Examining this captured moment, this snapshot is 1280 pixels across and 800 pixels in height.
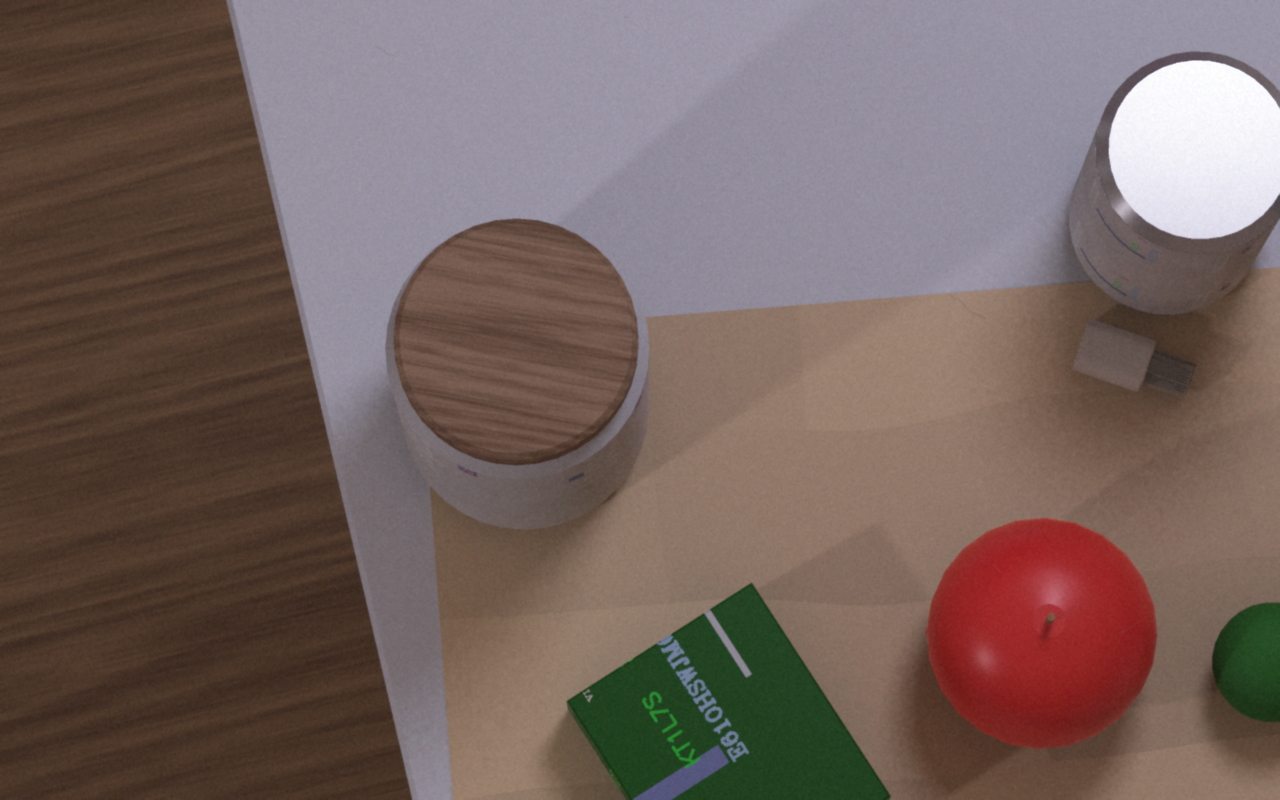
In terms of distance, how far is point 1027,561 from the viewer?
1.838 meters

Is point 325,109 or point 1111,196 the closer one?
point 1111,196

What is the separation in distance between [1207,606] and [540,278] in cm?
27.9

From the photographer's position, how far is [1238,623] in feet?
6.132

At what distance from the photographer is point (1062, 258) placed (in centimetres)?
192.0

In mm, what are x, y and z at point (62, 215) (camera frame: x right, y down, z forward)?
(-277, -88, 2705)

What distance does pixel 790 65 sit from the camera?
193.1 cm

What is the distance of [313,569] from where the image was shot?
8.785ft

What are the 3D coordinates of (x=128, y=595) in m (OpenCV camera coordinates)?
(-0.243, 0.093, 2.676)

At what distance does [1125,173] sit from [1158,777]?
22.0cm

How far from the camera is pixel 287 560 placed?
8.787 ft

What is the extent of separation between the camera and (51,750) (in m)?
2.664

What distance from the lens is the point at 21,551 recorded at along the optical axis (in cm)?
267.9

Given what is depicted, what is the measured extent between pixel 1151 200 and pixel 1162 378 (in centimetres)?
12.0

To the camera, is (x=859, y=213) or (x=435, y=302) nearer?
(x=435, y=302)

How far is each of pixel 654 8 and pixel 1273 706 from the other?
1.049 ft
